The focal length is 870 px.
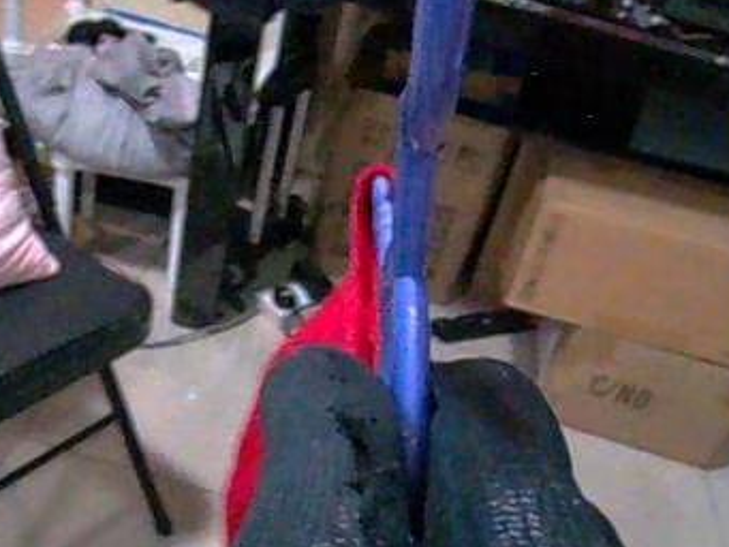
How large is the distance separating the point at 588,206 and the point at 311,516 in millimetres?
1287

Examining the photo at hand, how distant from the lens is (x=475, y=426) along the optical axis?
0.080 m

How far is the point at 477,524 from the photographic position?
0.218ft

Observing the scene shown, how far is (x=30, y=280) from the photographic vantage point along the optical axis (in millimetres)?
934

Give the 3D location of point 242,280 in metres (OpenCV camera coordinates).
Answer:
(-0.215, 0.014, 1.524)

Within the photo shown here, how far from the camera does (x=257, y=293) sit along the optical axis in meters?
1.541

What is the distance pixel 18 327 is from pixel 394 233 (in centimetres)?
85.3

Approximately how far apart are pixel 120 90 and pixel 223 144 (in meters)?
0.188

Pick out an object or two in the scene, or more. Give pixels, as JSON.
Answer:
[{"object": "purple hanger", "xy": [422, 95]}]

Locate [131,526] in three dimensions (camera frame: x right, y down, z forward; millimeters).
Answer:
(-308, 334, 1106)

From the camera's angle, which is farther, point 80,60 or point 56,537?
point 80,60

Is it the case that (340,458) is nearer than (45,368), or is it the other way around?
(340,458)

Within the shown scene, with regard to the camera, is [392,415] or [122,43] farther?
[122,43]

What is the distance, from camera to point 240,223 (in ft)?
4.761

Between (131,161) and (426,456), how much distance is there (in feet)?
4.543

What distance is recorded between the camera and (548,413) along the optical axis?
3.47 inches

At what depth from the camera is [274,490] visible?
0.070 meters

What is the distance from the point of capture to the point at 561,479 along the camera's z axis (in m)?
0.074
